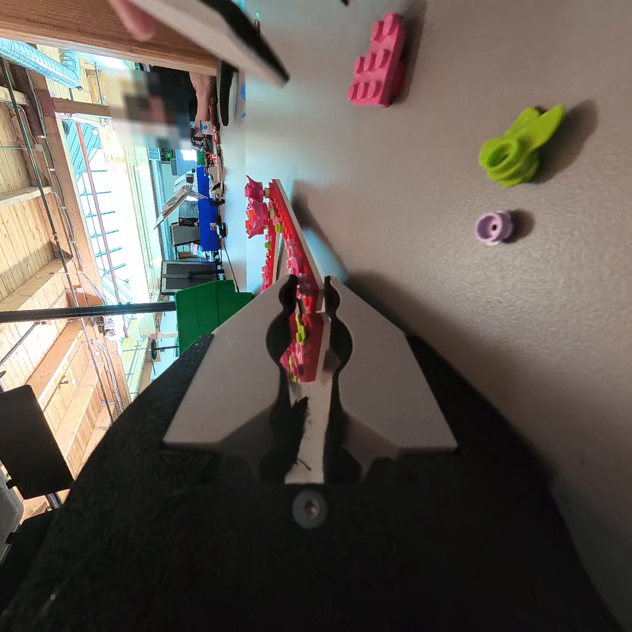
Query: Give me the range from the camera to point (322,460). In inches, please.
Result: 8 in.
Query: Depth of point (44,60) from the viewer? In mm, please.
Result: It's roughly 3510 mm from the lens.
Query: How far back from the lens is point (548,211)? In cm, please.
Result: I'd say 6 cm.
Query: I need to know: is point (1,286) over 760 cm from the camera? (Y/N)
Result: N
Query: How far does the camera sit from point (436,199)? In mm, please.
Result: Somewhere near 85 mm.
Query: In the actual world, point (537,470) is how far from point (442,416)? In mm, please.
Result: Around 21 mm, point to point.
